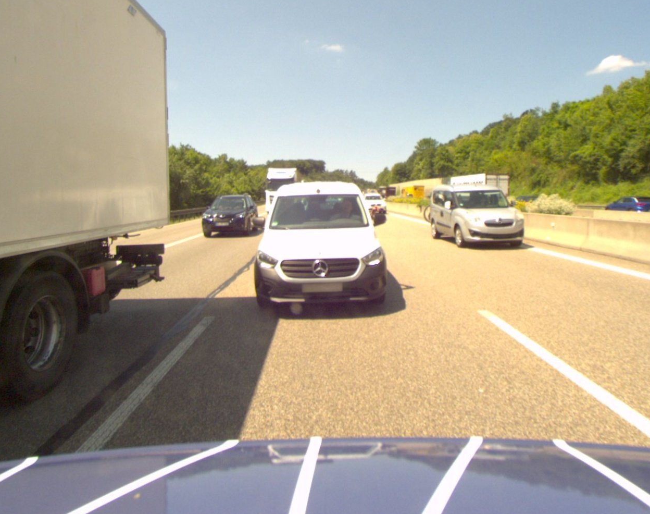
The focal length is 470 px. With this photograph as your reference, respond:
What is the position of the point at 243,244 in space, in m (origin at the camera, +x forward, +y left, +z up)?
(16.90, 2.96, 0.55)

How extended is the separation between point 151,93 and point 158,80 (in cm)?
43

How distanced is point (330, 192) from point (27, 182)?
18.1ft

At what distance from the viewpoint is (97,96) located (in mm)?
4517

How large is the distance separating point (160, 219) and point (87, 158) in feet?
7.04

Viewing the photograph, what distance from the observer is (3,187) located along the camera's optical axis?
3.22 meters

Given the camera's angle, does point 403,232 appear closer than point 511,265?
No

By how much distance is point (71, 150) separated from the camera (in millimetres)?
4089

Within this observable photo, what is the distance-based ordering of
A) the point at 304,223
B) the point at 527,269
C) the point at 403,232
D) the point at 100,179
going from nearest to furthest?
the point at 100,179 < the point at 304,223 < the point at 527,269 < the point at 403,232

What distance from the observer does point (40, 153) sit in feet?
11.8

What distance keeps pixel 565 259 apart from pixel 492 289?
14.9ft

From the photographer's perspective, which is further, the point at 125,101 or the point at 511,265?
the point at 511,265

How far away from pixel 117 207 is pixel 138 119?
1218 mm

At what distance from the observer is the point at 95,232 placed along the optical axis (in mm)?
4538

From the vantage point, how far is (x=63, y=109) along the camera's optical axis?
3.93m

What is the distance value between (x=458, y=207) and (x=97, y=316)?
1337 cm

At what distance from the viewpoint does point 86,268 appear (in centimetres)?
611

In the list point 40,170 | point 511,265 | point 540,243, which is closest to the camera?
point 40,170

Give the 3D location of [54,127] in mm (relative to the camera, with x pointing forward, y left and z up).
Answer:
(3758, 2239, 1071)

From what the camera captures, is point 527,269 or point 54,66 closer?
point 54,66

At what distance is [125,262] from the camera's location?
6444mm

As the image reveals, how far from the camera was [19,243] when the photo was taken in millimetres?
3410

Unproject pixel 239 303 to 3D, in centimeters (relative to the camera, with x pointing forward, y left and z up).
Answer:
(773, 140, -69)
